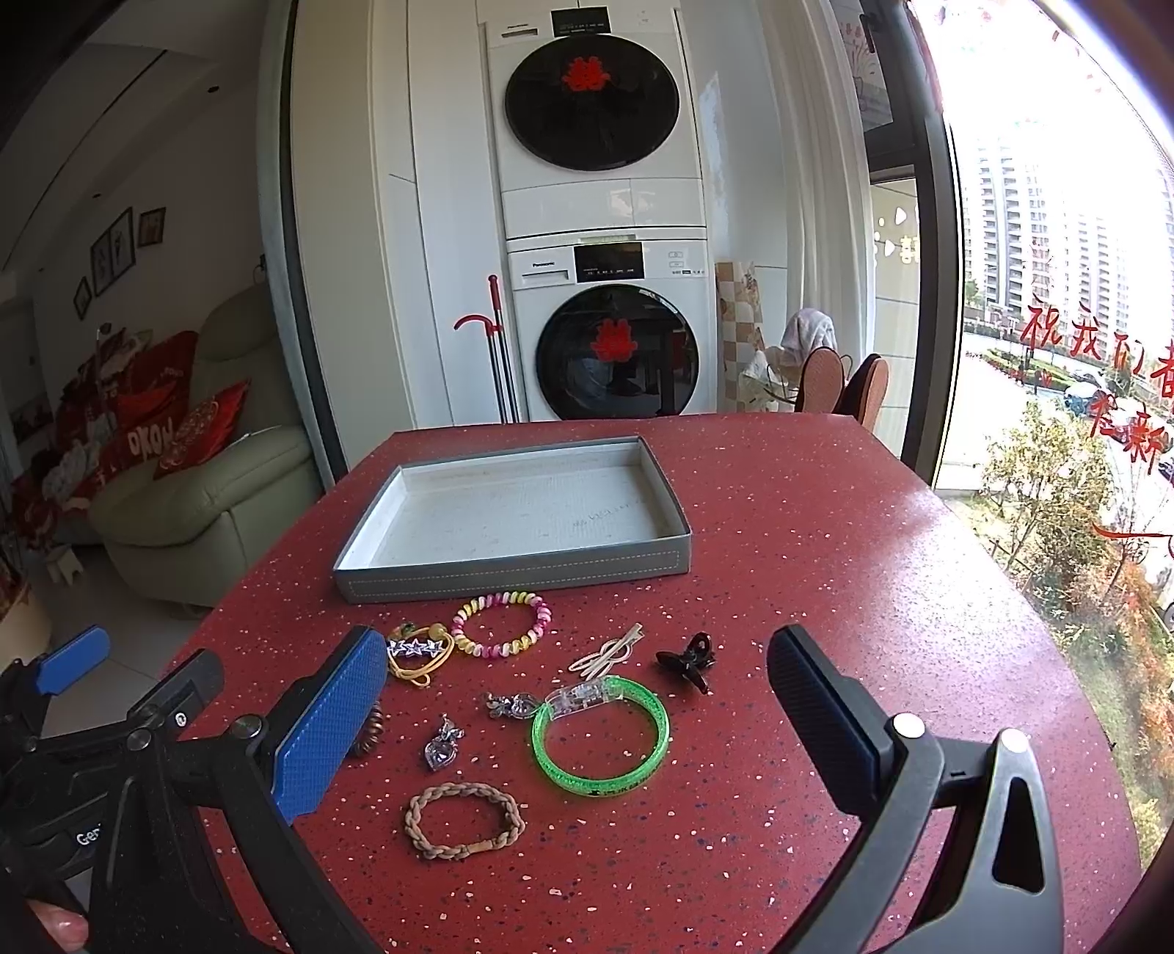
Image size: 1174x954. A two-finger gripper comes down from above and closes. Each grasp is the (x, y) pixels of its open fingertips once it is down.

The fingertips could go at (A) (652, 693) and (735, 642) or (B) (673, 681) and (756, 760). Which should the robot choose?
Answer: A

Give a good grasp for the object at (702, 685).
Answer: [[666, 685], [718, 647]]

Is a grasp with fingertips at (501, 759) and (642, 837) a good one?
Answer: No

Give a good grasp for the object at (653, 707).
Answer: [[520, 746], [682, 726]]

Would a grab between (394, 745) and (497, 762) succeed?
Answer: Yes

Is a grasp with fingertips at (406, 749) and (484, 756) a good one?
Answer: Yes

